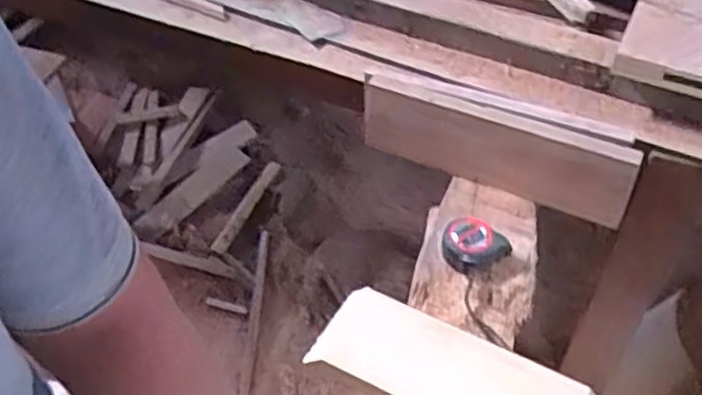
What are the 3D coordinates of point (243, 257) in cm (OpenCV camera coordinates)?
(-28.3, 15.9, 190.1)

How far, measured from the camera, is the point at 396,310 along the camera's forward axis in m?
0.834

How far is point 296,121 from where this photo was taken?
2102 millimetres

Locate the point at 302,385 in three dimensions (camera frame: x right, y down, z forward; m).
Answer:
(-0.109, 0.423, 1.615)

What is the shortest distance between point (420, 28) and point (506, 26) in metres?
0.132

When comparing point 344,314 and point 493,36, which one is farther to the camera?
point 493,36

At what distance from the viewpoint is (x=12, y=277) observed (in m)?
0.334

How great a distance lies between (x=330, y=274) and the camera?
1.830 meters

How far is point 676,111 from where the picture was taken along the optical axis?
974 millimetres

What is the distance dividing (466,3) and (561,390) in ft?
2.194

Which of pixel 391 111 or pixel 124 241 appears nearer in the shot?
pixel 124 241

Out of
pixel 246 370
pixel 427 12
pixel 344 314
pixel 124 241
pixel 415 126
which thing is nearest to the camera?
pixel 124 241

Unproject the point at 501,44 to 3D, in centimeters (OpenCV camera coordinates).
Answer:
(22.3, -22.7, 106.8)

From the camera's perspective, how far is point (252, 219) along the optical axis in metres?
1.973

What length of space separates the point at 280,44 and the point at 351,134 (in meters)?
0.860

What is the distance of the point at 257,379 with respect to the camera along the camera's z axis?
166.7 centimetres

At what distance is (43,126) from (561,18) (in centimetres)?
93.3

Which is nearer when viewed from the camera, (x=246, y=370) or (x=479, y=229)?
(x=479, y=229)

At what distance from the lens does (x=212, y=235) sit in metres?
1.994

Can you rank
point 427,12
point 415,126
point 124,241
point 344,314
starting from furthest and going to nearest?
point 427,12, point 415,126, point 344,314, point 124,241

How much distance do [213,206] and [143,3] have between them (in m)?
0.932

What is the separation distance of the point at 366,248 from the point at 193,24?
2.800 ft

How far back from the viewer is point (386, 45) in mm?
1139
